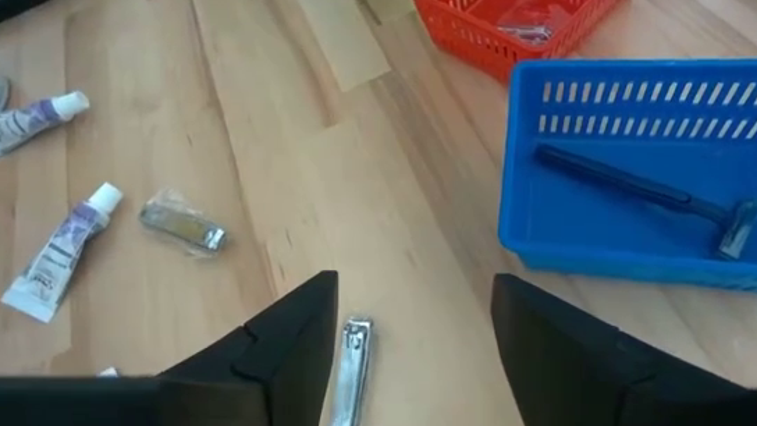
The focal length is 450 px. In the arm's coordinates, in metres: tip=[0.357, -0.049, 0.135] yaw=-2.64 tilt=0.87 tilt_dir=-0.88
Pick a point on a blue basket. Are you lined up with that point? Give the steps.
Blue basket: at (636, 209)
Where the gripper would land if it went straight down: (463, 376)
Offset right in the picture ≈ 0.104 m
Offset up in the picture ≈ 0.086 m
Picture right, in the arm's axes = (cos(yaw), sin(yaw)) = (cos(-2.64), sin(-2.64)) = (-0.877, -0.481)
Picture up, in the arm's axes = (-sin(yaw), cos(yaw)) = (0.481, -0.877)
Move = offset right × picture right + offset up × picture up = 0.104 × (-0.877, -0.481) + 0.086 × (0.481, -0.877) = (-0.050, -0.125) m
New position = tip + move = (0.357, -0.049) + (-0.050, -0.125) = (0.307, -0.174) m
Distance to move = √((-0.050)² + (-0.125)²) = 0.135 m
Lined up (within 0.02 m)? 0.135 ≥ 0.02, so no
